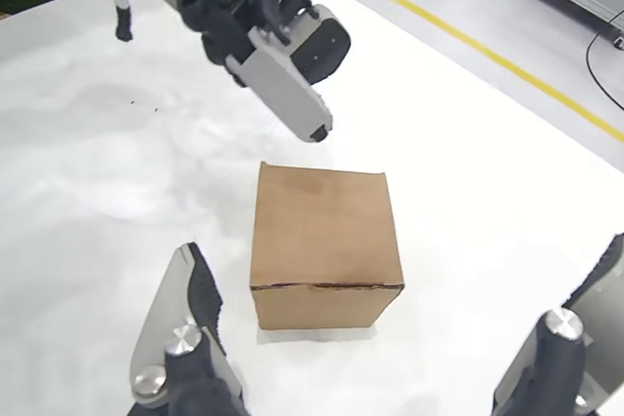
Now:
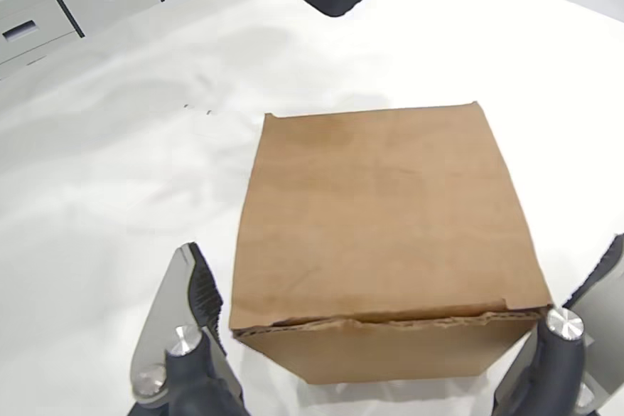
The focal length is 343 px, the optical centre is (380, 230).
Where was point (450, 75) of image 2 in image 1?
[351, 100]
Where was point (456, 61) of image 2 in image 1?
[355, 90]
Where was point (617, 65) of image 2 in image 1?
[457, 100]
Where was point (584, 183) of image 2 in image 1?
[435, 176]
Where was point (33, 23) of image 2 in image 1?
out of view
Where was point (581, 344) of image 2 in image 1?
on the gripper
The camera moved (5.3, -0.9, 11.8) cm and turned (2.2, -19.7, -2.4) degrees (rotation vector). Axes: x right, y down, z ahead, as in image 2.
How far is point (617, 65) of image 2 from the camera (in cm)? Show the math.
Match in image 1: (457, 100)
Lens distortion: too large to triangulate
Depth by eye ≈ 26.4 cm
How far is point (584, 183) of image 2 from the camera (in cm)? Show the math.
Match in image 1: (435, 176)
Lens distortion: too large to triangulate
Depth by eye ≈ 20.9 cm
